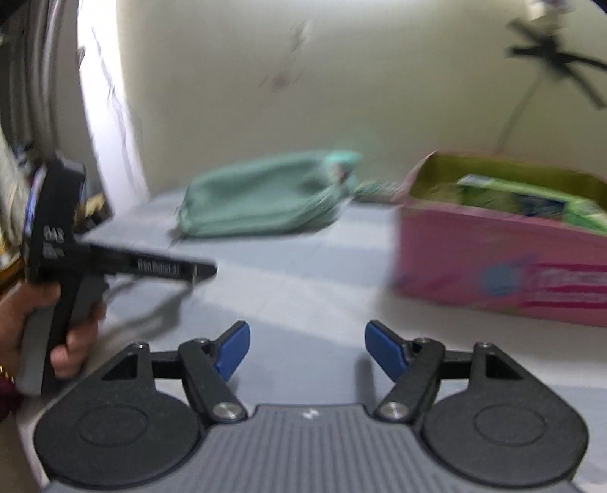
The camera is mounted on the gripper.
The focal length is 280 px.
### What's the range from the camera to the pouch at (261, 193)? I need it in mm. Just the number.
351

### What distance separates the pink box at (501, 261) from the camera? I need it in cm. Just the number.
14.9

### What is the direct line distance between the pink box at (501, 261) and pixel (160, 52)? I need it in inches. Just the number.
32.8

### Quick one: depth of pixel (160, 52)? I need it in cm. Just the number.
51.0

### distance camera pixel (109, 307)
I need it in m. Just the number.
0.254

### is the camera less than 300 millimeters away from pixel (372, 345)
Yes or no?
Yes.

